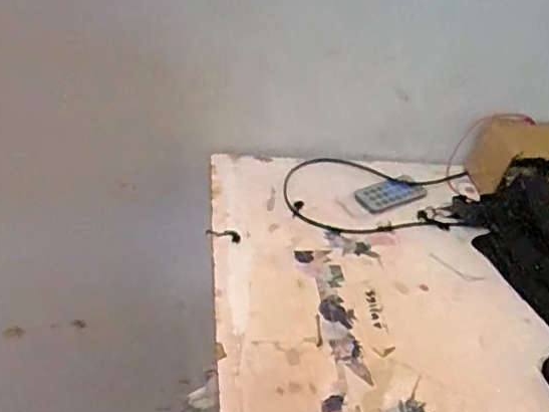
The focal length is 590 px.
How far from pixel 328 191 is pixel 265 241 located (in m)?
0.104

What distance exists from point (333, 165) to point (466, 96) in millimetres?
173

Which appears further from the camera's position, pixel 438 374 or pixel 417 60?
pixel 417 60

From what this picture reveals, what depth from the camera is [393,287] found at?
1.854 ft

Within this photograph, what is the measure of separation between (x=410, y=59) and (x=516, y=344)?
11.98 inches

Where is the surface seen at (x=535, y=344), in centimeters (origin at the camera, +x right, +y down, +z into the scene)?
(23.2, 12.3, 52.3)

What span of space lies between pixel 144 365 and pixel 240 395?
1.987ft

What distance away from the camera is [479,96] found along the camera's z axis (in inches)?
27.16

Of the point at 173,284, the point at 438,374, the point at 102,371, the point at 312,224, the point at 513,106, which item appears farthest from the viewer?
the point at 102,371

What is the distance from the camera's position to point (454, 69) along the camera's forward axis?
2.152ft

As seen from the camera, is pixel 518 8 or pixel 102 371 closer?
pixel 518 8

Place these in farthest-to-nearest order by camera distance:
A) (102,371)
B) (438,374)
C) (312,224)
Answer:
(102,371) → (312,224) → (438,374)

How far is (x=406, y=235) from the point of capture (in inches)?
24.55

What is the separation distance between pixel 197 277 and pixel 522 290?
0.496 metres

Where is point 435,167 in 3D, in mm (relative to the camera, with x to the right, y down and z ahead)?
(189, -46, 695)

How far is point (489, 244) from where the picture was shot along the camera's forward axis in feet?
2.019

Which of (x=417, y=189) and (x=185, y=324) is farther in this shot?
(x=185, y=324)

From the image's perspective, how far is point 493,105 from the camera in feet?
2.304

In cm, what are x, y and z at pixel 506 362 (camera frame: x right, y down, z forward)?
(19.9, 13.4, 50.5)

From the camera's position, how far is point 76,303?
0.873m

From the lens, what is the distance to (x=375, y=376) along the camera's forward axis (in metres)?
0.491

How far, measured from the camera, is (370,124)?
68.3 cm

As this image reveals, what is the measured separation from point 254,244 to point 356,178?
16.0 cm
